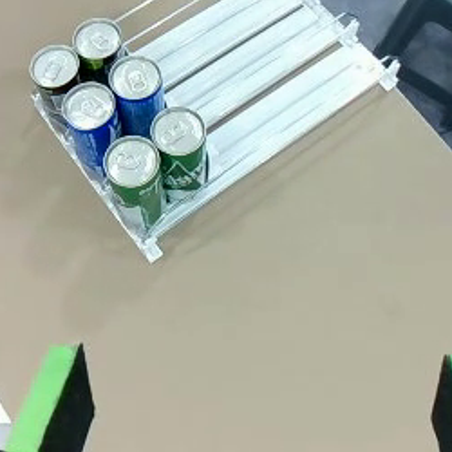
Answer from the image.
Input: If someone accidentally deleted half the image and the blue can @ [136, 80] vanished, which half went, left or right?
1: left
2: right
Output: 1
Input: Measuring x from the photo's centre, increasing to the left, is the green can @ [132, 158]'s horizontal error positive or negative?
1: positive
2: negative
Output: 1
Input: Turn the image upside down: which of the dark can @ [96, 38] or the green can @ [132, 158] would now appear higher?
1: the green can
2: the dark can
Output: 1
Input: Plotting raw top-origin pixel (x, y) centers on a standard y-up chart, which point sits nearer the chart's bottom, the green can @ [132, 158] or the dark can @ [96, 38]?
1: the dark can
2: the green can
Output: 1
